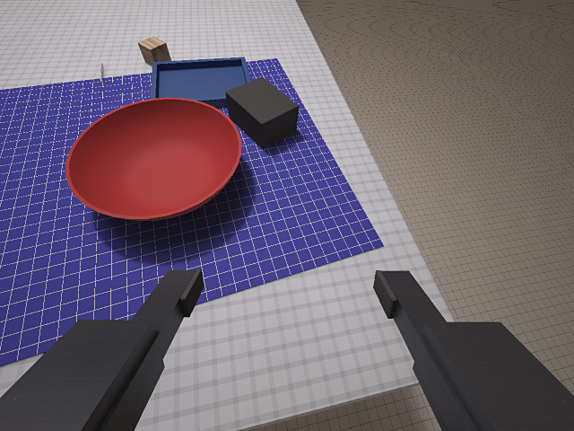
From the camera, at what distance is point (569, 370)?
93.3cm

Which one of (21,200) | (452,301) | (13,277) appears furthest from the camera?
(452,301)

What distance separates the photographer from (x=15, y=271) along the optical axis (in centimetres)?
22.5

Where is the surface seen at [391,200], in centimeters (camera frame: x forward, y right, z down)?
(29.5, 12.1, -1.7)

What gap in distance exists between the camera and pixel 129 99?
0.355 meters

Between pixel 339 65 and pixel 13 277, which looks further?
pixel 339 65

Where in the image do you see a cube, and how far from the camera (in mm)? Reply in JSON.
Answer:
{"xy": [154, 50], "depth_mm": 380}

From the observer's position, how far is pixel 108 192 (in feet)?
0.829

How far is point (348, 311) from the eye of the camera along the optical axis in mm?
228

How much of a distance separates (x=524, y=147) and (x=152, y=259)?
2.113 m

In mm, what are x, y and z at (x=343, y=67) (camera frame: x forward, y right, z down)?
(1899, 426, -1103)

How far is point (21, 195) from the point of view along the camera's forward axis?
26.6cm

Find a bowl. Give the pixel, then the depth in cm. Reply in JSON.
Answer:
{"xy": [153, 159], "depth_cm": 29.7}

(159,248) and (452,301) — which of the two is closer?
(159,248)

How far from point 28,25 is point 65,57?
134 mm

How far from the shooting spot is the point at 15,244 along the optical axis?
238 mm

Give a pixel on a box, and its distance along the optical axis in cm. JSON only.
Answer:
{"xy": [262, 111], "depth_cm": 29.9}

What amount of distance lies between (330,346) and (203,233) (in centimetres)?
15.8

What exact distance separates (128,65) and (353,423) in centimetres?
109.5

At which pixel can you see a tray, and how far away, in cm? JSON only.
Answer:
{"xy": [198, 79], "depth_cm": 38.5}

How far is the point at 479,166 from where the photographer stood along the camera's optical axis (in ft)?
4.760
